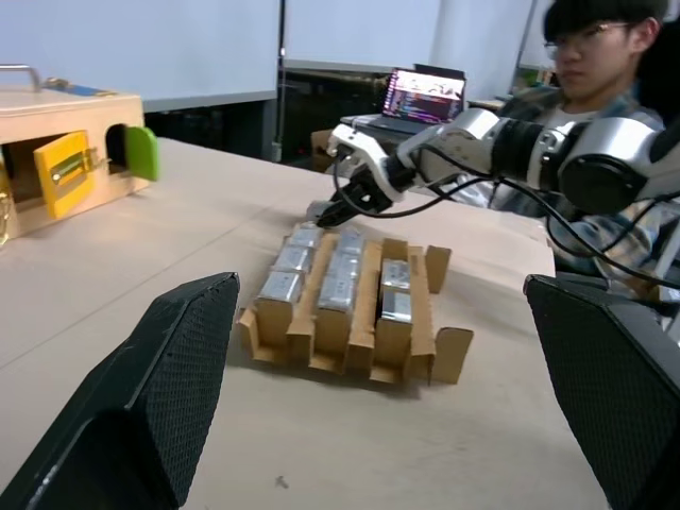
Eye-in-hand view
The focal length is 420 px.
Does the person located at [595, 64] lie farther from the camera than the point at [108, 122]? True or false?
True.

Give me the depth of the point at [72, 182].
~0.466 metres.

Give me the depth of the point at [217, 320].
~0.089 metres.

